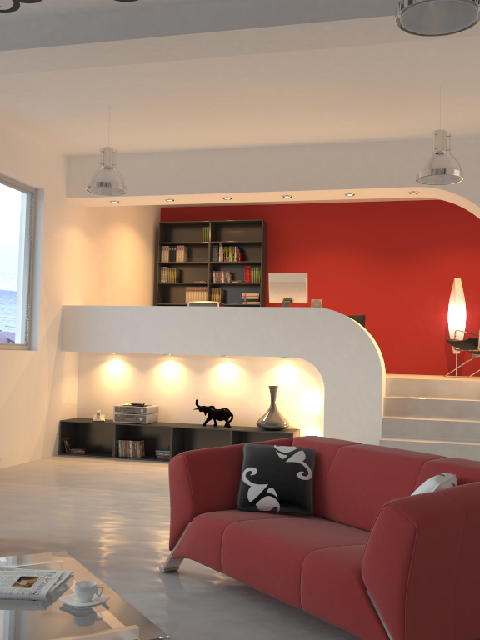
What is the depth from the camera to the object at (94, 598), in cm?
267.3
